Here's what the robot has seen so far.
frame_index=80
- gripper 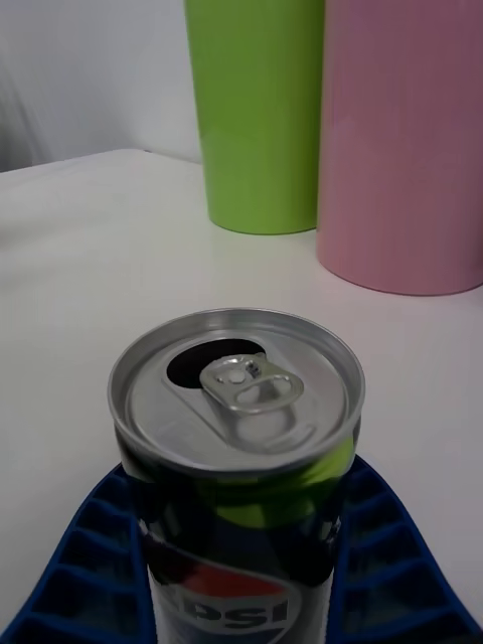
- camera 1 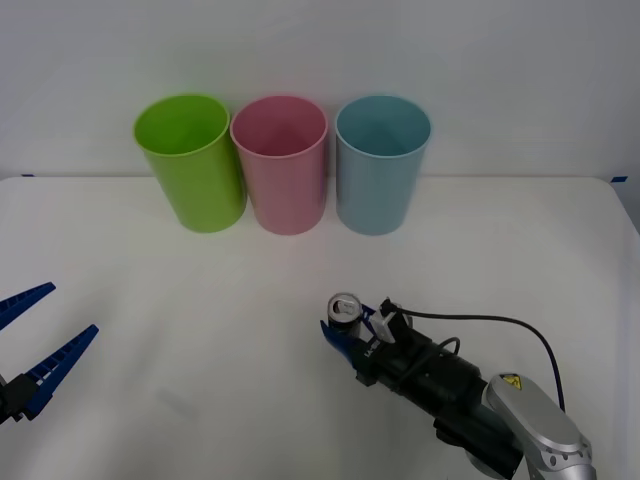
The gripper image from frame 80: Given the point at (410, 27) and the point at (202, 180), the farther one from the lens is the point at (202, 180).
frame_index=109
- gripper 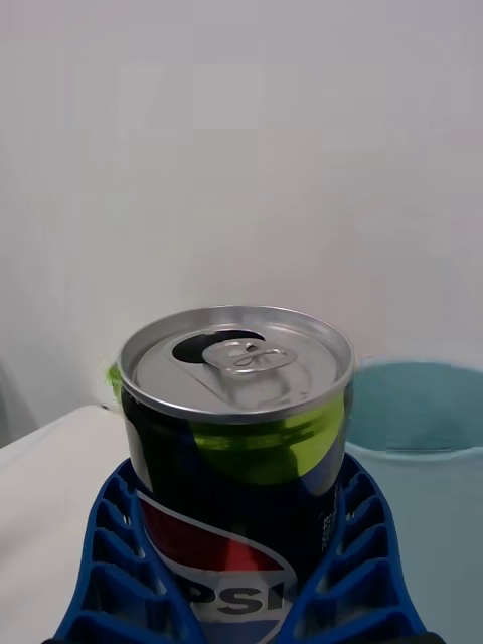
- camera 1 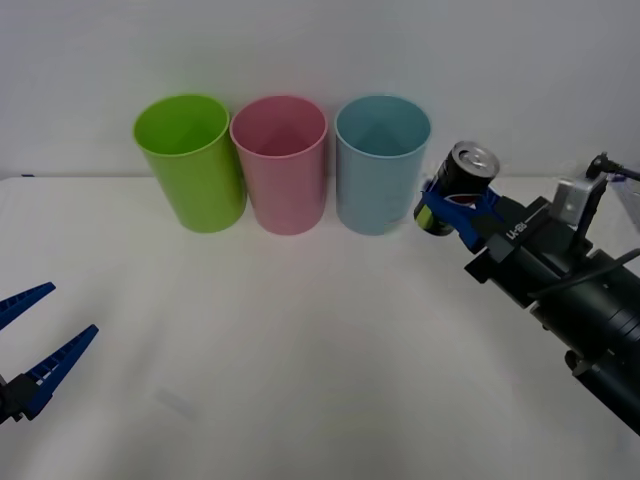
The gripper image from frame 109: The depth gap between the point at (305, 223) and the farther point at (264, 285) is 7 centimeters.
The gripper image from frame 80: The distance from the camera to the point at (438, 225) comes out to 26 centimeters.
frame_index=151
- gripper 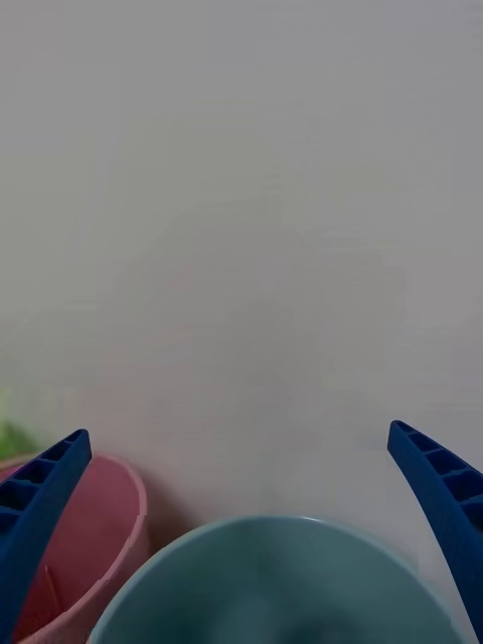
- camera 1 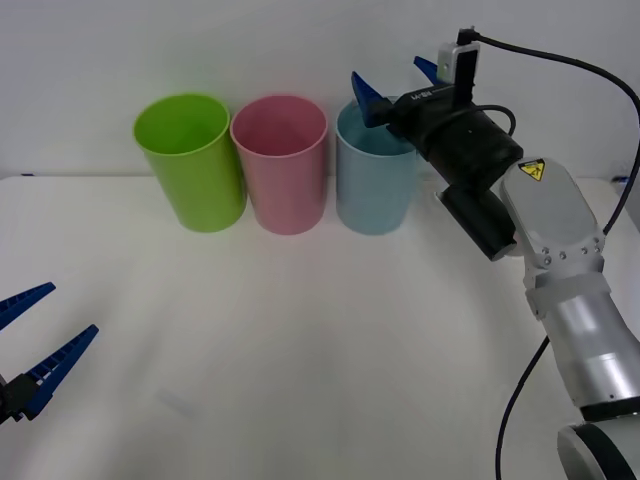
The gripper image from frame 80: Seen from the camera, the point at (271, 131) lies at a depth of 34 centimeters.
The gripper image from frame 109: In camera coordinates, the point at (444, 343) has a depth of 39 centimeters.
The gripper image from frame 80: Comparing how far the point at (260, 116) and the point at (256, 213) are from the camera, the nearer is the point at (260, 116).
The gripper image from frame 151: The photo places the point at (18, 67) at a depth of 24 centimeters.
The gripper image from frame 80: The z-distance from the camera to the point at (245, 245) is 39 centimeters.
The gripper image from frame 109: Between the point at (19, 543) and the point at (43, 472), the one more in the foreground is the point at (19, 543).
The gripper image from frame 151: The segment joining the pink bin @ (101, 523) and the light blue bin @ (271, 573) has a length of 16 centimeters.
